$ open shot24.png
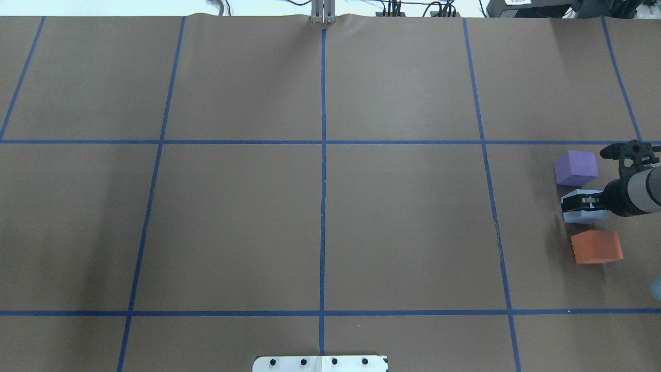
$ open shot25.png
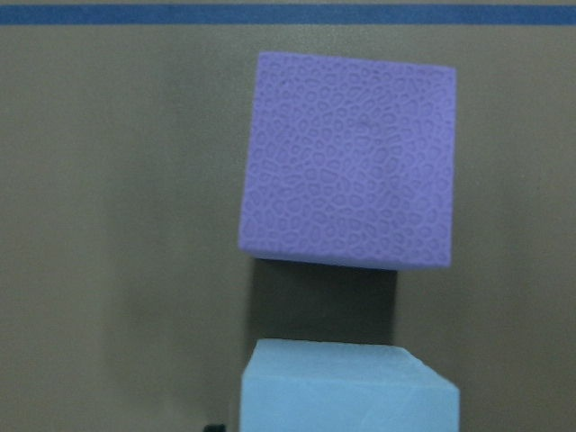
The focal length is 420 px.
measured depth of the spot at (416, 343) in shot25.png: 17.2 cm.
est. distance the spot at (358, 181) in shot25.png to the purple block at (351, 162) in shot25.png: 0.6 cm.
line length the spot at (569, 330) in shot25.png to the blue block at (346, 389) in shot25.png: 11.7 cm.
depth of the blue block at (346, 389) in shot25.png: 11.3 cm.
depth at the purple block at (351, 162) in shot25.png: 12.0 cm.
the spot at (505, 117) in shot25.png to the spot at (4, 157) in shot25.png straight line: 22.3 cm.
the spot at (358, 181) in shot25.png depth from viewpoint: 11.9 cm.
